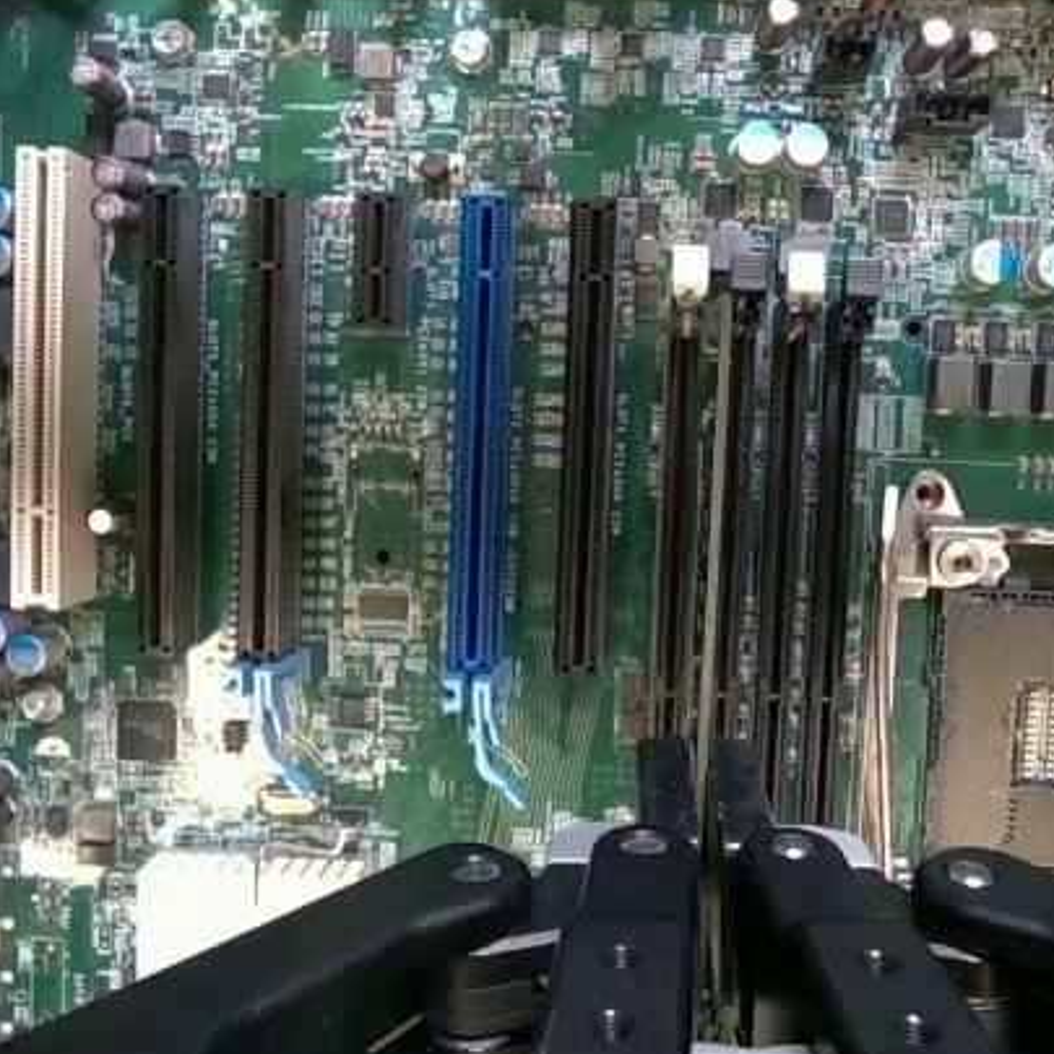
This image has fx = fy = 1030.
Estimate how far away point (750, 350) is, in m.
0.195
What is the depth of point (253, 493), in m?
0.191
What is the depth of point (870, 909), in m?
0.095
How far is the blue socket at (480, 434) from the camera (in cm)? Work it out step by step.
Physical size ~ 9.0 cm
Edges: (473, 678), (487, 194)
Size in the image = sqrt((487 - 473)**2 + (678 - 194)**2) = 484 px
Depth = focal length * physical size / size in the image = 1030 * 9.0 / 484 = 19.2 cm
